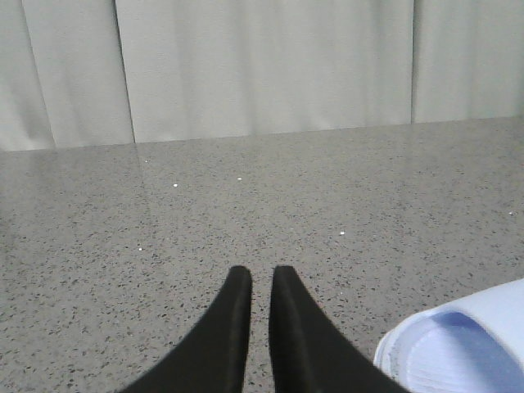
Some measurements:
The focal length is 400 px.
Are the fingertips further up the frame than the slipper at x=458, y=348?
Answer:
Yes.
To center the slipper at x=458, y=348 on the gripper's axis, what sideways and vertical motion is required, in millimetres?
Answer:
The gripper should go 94 mm right and 70 mm down.
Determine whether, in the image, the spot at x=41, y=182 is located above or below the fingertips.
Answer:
The spot at x=41, y=182 appears above the fingertips in the image.
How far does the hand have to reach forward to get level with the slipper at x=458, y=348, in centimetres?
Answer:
5.4 cm.
